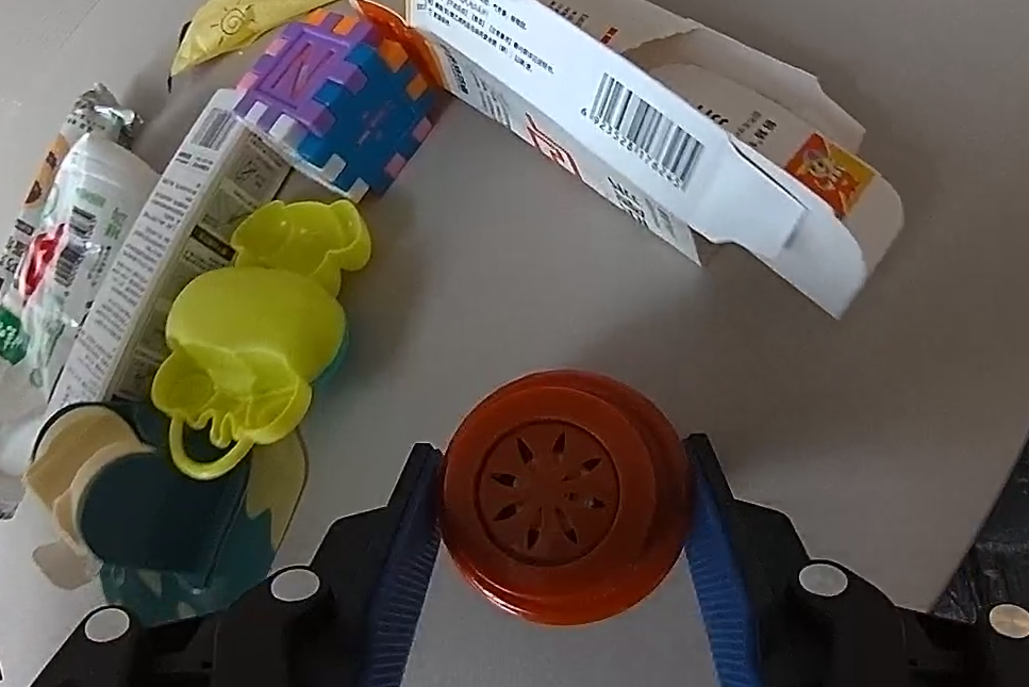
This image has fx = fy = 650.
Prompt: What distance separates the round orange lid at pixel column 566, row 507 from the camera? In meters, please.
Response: 0.097 meters

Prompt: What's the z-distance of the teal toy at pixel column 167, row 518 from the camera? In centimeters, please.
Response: 14.1 centimeters

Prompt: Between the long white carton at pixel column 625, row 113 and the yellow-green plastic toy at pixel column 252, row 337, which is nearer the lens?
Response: the long white carton

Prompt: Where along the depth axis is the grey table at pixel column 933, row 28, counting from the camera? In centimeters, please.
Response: 15.8 centimeters

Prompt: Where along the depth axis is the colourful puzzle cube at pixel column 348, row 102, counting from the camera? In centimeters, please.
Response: 15.5 centimeters

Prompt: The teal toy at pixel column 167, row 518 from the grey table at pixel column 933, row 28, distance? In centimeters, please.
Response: 25.4 centimeters

